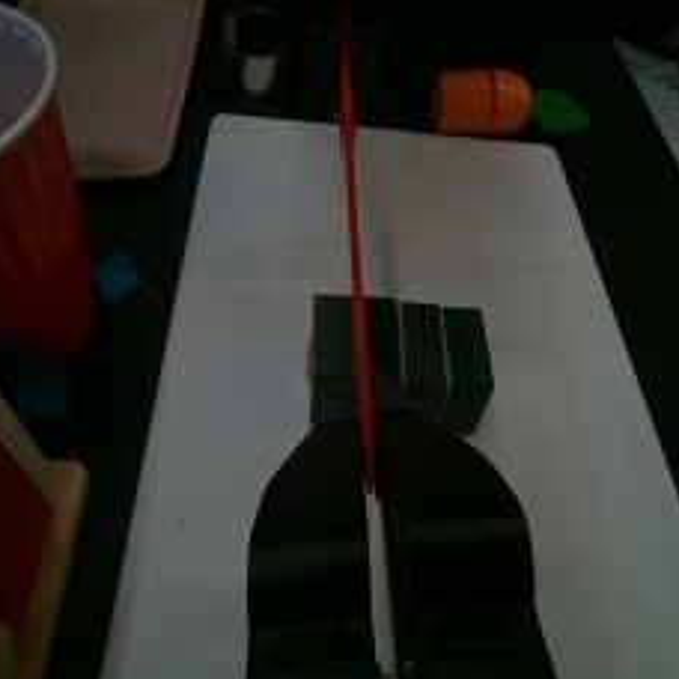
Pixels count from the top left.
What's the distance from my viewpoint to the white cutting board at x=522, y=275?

0.298 m.

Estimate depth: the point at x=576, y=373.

0.264 m.

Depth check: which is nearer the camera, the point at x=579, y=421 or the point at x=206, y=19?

The point at x=579, y=421.

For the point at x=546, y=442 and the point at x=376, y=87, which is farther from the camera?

The point at x=376, y=87.

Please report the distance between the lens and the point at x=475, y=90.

0.357 m.

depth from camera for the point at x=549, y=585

0.206 m.

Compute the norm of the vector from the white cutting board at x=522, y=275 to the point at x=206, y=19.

0.336 m.

